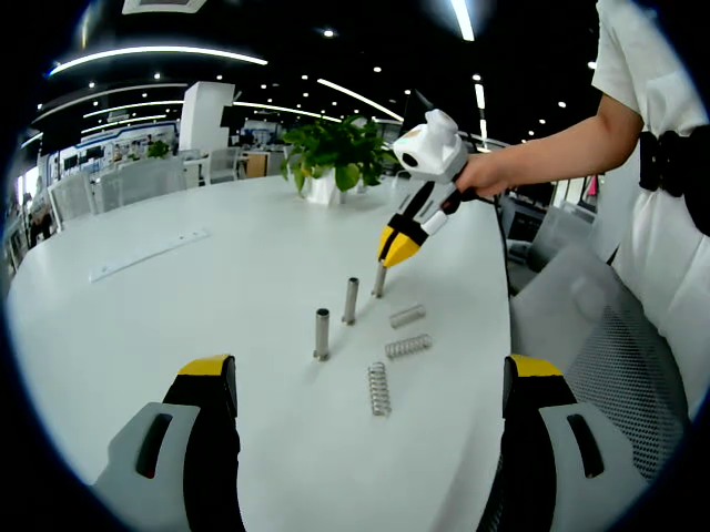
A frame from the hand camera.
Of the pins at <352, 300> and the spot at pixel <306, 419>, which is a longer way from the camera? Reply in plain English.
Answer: The pins at <352, 300> is farther.
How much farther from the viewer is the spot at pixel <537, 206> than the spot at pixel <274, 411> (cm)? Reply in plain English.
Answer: 241 centimetres, approximately.
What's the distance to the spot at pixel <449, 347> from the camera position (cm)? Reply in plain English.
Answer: The spot at pixel <449, 347> sits about 25 centimetres away.
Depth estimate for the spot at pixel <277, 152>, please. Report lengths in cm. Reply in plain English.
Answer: Roughly 416 centimetres.
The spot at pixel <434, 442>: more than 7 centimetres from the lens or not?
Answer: Yes
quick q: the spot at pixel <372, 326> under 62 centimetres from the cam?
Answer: Yes
